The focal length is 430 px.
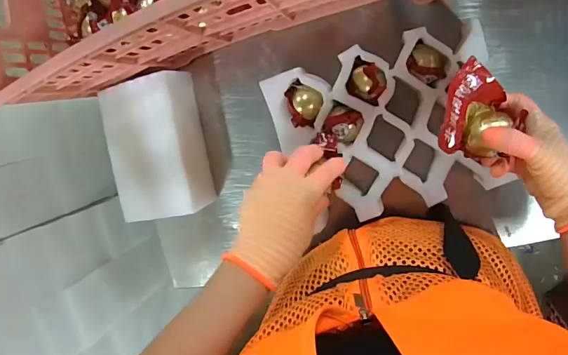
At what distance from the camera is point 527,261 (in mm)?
1169

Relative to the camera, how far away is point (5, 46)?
42.2 cm

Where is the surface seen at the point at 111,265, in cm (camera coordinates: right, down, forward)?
(-33.9, 17.0, 79.1)

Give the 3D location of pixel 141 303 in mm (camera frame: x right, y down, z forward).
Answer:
(-297, 261, 841)

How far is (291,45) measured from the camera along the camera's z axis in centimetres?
55.9

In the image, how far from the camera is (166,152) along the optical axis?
0.539 meters

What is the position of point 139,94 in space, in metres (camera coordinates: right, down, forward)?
(-0.186, -0.110, 0.530)

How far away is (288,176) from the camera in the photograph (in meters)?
0.424

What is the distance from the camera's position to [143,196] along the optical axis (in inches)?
21.91

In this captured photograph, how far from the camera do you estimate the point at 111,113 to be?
0.544 meters

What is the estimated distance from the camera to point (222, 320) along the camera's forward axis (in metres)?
0.390

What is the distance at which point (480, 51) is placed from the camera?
442mm
